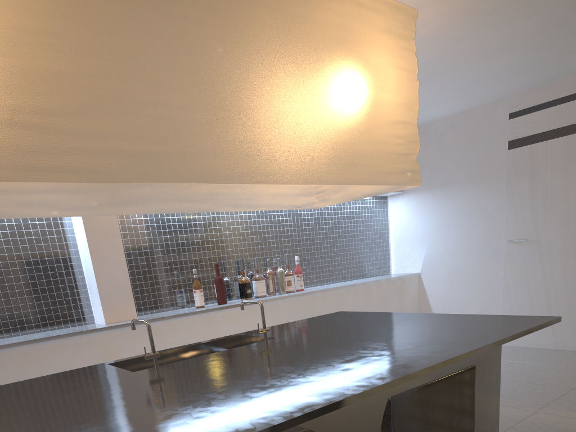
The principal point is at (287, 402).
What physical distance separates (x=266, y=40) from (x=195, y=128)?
26cm

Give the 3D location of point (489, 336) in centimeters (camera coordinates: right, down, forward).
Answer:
(47, -15, 109)

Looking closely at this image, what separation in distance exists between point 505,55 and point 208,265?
4.68 ft

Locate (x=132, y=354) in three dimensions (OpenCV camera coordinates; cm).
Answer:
(-61, -19, 182)

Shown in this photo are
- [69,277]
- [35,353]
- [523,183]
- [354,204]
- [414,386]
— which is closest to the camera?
[414,386]

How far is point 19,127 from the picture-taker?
2.28 feet

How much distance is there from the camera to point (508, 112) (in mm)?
2258

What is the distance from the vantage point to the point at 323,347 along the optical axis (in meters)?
1.16

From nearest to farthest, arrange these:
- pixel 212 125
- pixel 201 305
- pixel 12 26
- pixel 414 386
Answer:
pixel 12 26
pixel 212 125
pixel 414 386
pixel 201 305

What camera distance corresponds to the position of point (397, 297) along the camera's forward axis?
9.16ft

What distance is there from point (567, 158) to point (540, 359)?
0.92m

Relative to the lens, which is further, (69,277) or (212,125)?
(69,277)

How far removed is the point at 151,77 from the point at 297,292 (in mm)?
1566

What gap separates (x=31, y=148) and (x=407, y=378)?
714mm

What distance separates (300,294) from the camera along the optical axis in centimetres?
230

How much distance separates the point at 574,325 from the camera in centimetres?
229

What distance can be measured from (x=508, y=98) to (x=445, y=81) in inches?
20.8

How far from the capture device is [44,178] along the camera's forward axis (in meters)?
0.73

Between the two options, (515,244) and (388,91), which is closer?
(388,91)

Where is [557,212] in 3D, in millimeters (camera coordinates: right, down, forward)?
(1288, -906, 2209)

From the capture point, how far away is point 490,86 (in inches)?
81.3

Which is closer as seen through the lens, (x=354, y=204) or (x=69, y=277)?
(x=69, y=277)

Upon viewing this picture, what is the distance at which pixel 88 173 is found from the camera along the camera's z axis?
766 millimetres
